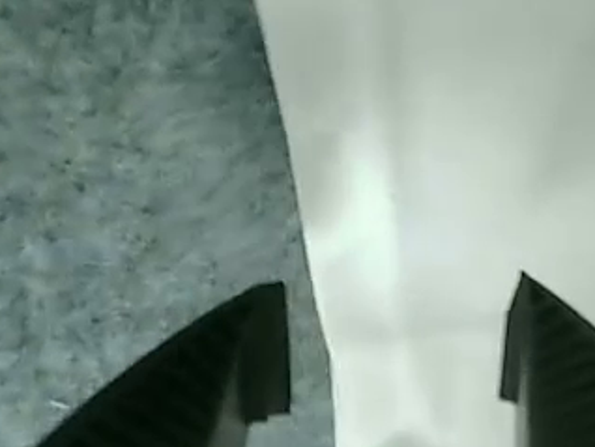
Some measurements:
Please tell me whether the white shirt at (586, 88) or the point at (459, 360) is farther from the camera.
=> The point at (459, 360) is more distant.
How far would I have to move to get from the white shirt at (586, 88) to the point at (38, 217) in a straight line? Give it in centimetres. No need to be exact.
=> Roughly 9 cm.
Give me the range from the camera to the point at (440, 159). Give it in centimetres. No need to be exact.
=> It's about 14 cm away.
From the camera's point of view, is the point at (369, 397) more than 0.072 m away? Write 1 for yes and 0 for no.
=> 1
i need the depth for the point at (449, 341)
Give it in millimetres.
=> It's roughly 164 mm from the lens.
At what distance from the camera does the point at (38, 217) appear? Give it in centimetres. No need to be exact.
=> 15 cm, roughly.
